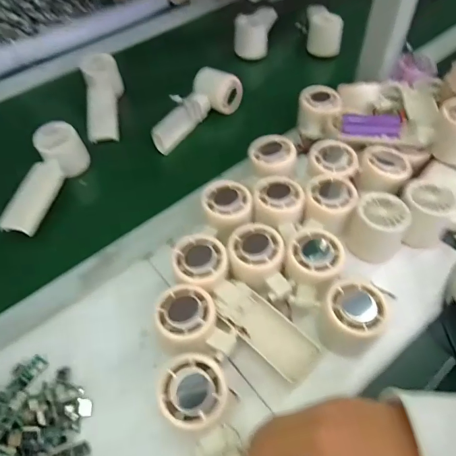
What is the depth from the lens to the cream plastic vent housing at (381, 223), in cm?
42.7
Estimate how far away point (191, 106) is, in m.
0.554
